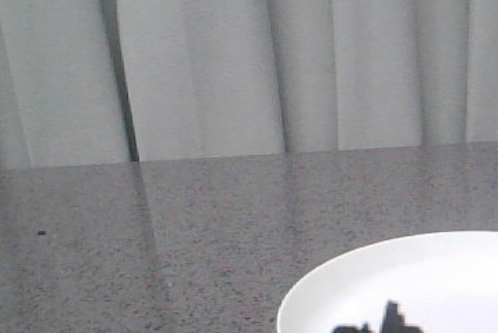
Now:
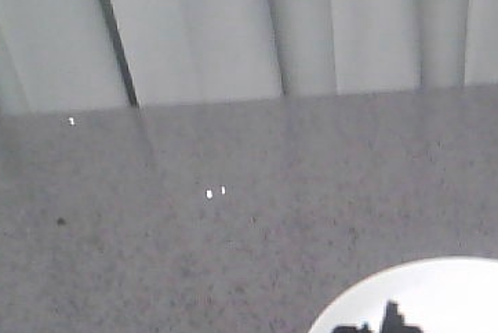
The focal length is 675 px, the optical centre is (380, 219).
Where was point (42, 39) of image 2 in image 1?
[50, 89]
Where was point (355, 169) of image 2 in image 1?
[354, 195]
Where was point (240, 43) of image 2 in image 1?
[245, 96]
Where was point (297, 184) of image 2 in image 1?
[293, 206]
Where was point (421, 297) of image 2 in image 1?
[421, 275]
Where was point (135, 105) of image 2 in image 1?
[136, 160]
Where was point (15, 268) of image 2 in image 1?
out of view
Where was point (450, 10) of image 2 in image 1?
[450, 68]
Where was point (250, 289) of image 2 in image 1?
[235, 275]
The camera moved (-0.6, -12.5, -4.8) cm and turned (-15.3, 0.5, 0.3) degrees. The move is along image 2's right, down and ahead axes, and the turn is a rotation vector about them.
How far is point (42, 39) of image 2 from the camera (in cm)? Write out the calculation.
In image 1: (50, 89)
Lens distortion: small
With the camera's turn undone = (50, 89) rotated by (15.3, -0.5, -0.3) degrees = (10, -112)
Parallax in y = -112 - 39 = -151 px
Pixels from centre = -112 - 219 = -331 px
Depth = (focal length * move down - pixels from centre * move ahead) / parallax = (675 * (-12.5) - (-331) * (-4.8)) / (-151) = (-8437.5 - 1588.8) / (-151) = -10026.3 / (-151) = 66.4 cm
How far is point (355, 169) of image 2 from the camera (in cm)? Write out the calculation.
In image 1: (354, 195)
Lens distortion: small
With the camera's turn undone = (354, 195) rotated by (15.3, -0.5, -0.3) degrees = (346, 8)
Parallax in y = 8 - 169 = -161 px
Pixels from centre = 8 - 219 = -211 px
Depth = (focal length * move down - pixels from centre * move ahead) / parallax = (675 * (-12.5) - (-211) * (-4.8)) / (-161) = (-8437.5 - 1012.8) / (-161) = -9450.3 / (-161) = 58.7 cm
